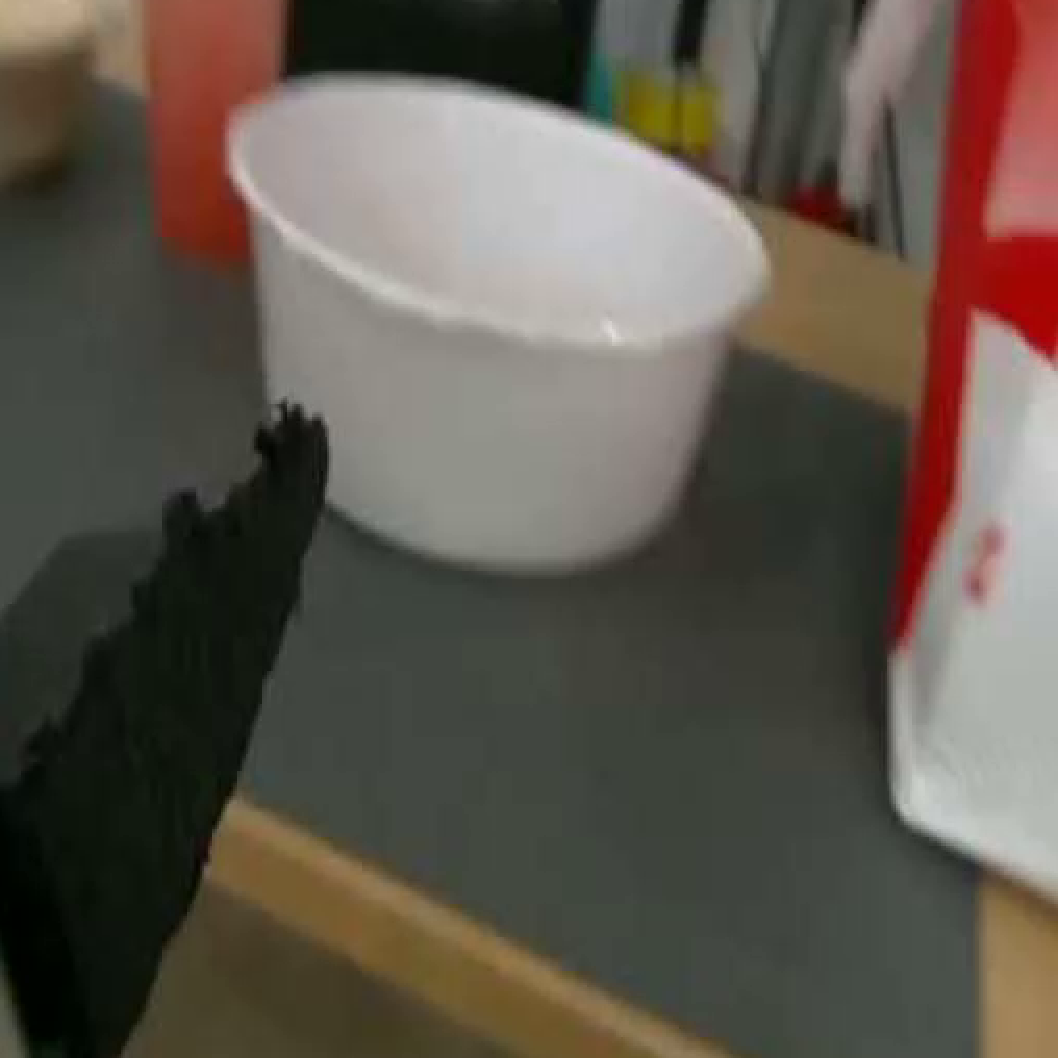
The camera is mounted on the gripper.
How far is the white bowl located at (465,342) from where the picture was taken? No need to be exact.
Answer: about 35 cm
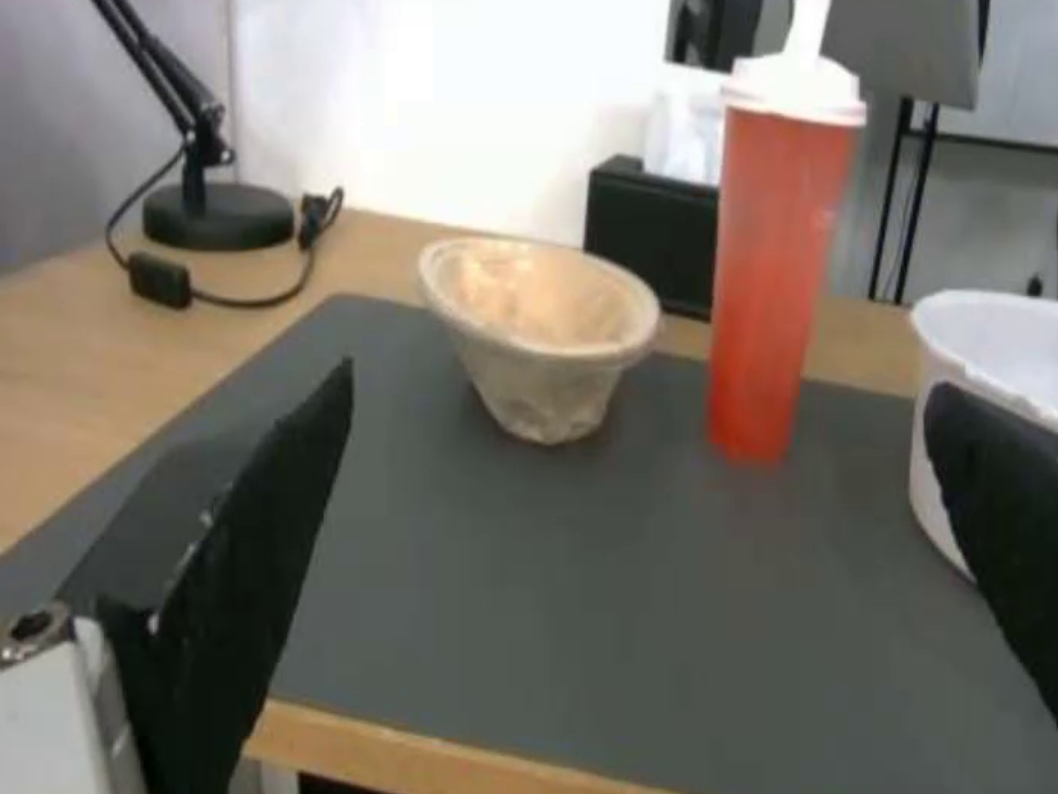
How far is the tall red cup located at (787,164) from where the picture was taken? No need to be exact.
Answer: about 43 cm
